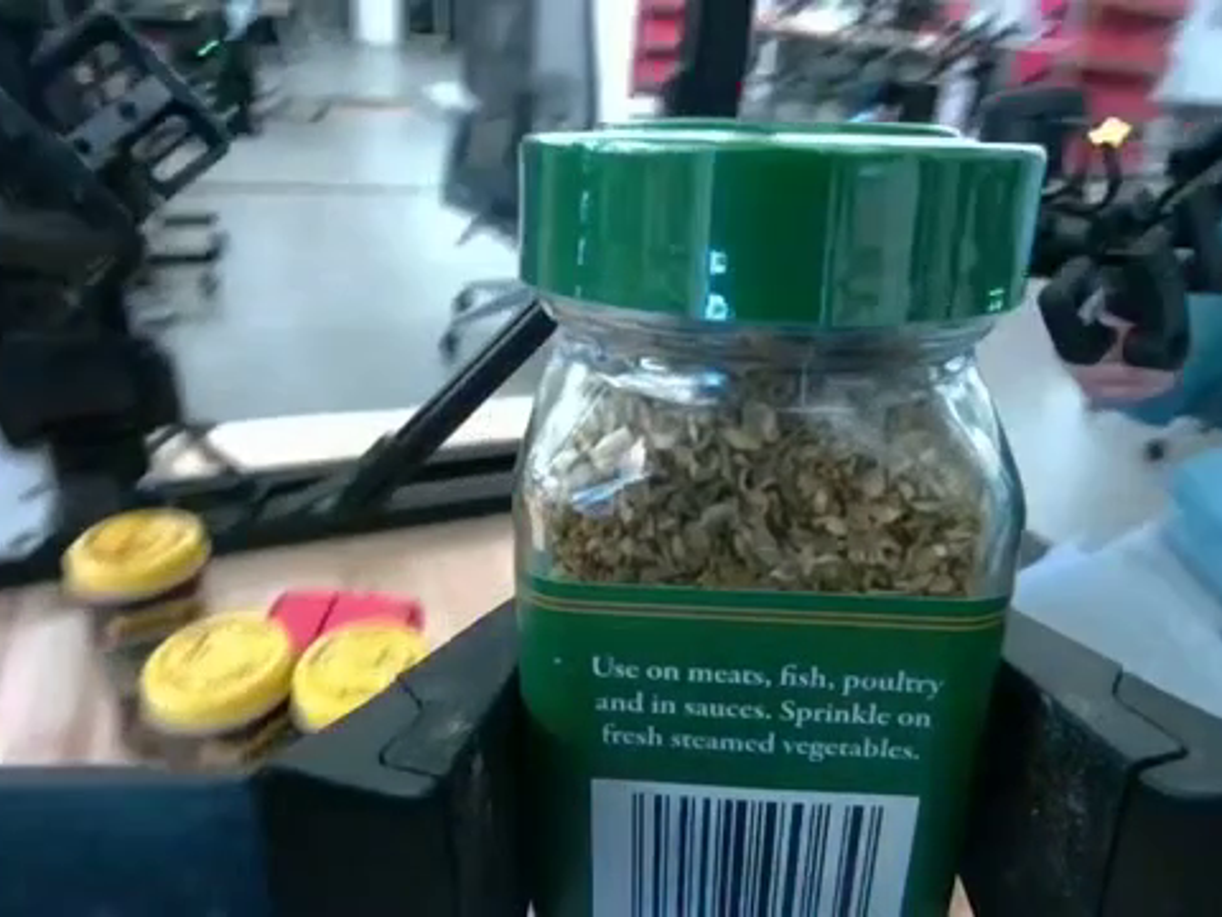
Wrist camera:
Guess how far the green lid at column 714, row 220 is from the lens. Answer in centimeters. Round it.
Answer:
6 cm
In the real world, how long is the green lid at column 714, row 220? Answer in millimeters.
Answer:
42 mm
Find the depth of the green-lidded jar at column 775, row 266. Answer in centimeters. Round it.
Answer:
6 cm
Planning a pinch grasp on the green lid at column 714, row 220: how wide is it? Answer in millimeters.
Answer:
14 mm
